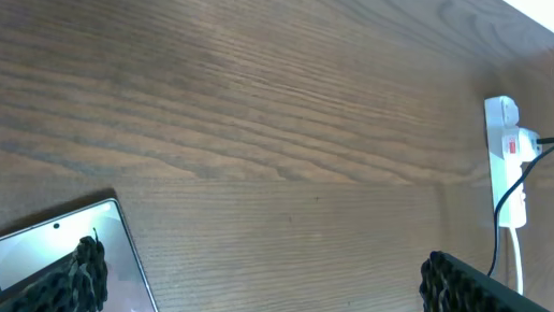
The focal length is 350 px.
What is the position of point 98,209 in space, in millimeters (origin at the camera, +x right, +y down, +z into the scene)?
(-120, 36, 231)

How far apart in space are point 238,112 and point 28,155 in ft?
0.529

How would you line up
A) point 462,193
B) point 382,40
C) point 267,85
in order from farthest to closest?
point 462,193, point 382,40, point 267,85

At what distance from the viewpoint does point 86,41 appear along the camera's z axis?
24.7 centimetres

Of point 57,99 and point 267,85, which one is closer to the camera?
point 57,99

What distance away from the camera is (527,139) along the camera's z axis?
51.6 cm

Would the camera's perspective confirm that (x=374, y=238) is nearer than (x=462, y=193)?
Yes

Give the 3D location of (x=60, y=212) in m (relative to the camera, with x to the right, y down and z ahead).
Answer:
(-0.144, 0.037, 0.229)

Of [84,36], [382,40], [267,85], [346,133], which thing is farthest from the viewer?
[382,40]

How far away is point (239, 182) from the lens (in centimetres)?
30.6

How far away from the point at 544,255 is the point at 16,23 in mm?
835

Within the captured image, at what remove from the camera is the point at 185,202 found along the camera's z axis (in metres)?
0.277

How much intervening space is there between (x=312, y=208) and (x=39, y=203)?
9.05 inches

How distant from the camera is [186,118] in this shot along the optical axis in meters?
0.284

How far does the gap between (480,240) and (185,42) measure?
0.499m

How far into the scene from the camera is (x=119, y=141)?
0.254 m

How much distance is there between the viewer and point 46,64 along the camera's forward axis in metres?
0.232

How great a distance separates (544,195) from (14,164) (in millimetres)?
829

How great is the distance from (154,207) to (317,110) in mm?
190

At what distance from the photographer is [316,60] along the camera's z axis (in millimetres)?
373

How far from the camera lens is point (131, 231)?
9.95 inches

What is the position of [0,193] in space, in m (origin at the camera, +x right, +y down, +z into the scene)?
(-0.171, 0.023, 0.212)
